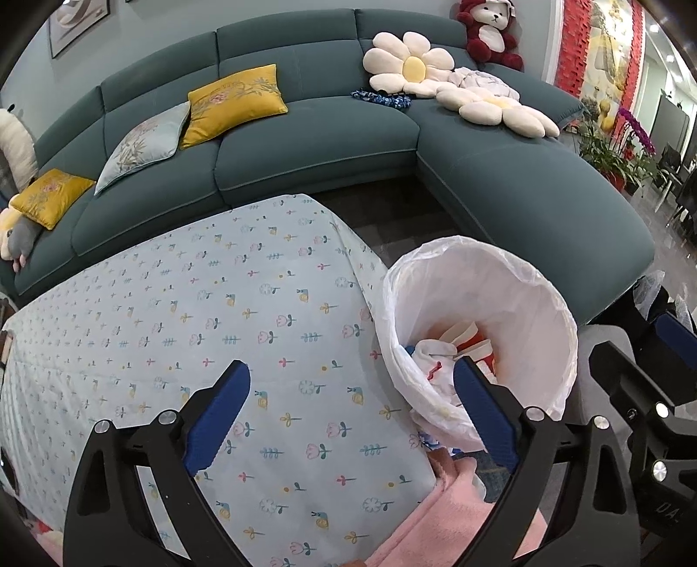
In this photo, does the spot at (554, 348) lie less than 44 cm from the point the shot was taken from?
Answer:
yes
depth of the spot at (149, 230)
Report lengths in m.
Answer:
0.708 m
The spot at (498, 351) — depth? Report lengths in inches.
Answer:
15.3 in
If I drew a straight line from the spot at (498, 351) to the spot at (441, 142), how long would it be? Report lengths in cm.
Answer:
63.7 cm
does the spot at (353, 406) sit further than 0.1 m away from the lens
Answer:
yes
